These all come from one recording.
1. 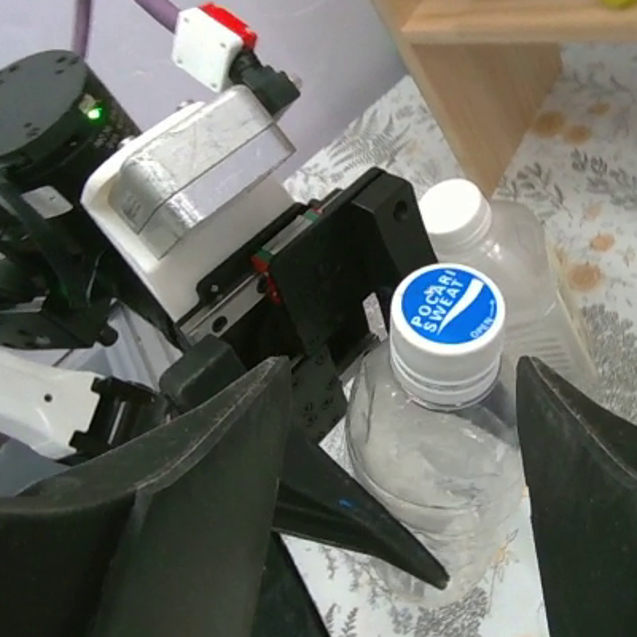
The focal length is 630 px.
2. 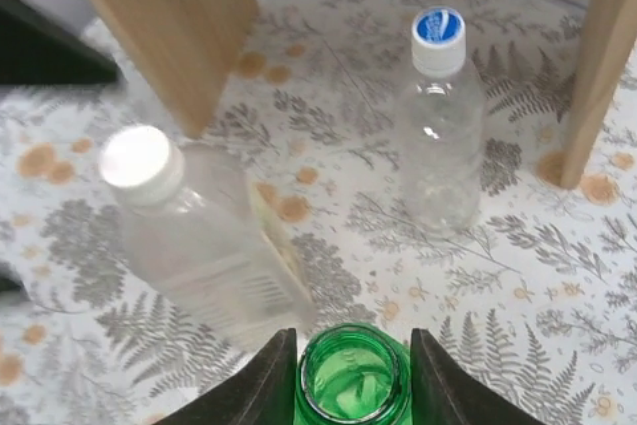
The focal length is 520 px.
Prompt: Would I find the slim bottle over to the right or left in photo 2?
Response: Right

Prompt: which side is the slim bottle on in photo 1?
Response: Right

